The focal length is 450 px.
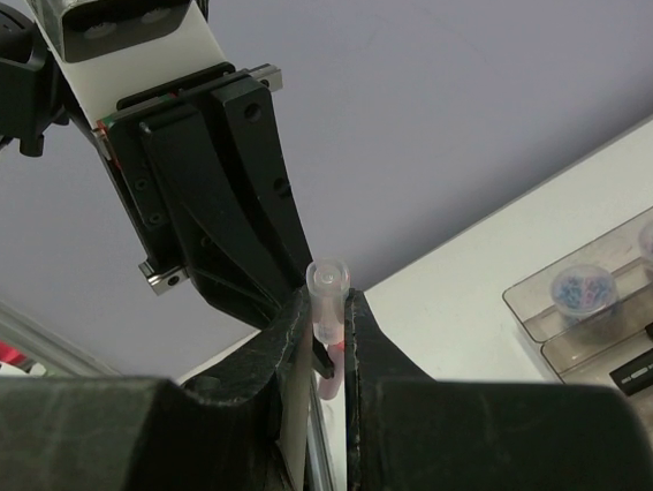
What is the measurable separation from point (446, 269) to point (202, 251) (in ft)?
1.56

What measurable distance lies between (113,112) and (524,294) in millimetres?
434

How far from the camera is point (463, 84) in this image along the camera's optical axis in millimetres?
579

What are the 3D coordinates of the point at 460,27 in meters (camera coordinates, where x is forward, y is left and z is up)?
(0.540, -0.163, 0.266)

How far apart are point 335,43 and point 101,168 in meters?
0.32

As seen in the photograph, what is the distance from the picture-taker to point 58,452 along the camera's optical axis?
31 millimetres

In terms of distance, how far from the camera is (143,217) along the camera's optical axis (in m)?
0.19

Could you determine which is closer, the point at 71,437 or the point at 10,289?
the point at 71,437

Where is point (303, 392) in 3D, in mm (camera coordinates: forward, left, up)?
(114, 6, -37)

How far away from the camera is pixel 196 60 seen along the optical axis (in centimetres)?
17.7

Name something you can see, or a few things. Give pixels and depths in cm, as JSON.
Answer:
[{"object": "tray", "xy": [533, 315], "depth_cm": 49.5}]

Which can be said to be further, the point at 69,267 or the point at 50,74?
the point at 69,267

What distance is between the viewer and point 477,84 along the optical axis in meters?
0.58

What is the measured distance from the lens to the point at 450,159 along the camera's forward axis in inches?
24.94

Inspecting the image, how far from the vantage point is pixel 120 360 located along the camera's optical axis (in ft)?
2.40

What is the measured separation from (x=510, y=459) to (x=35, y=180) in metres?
0.63

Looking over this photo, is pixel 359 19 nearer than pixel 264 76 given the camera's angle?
No

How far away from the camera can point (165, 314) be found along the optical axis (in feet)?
2.29
